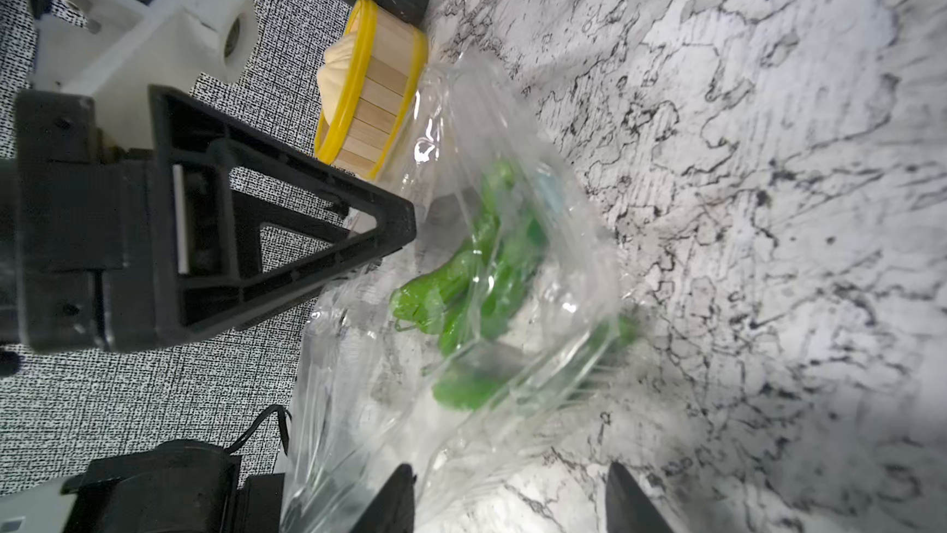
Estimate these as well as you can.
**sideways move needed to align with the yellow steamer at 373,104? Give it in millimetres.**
left: 134

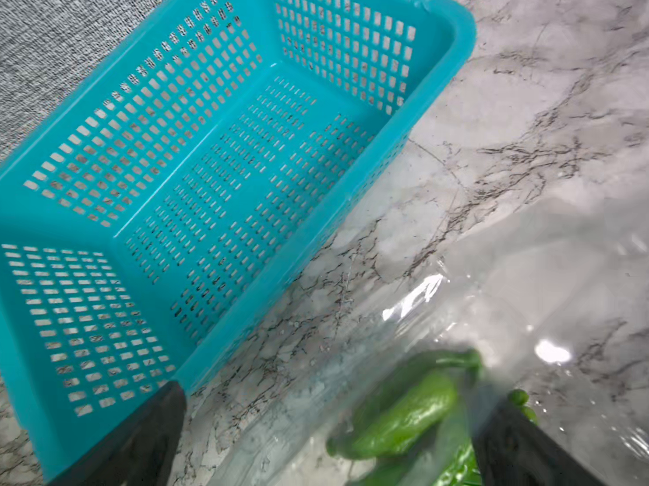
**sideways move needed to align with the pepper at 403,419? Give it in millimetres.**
right: 54

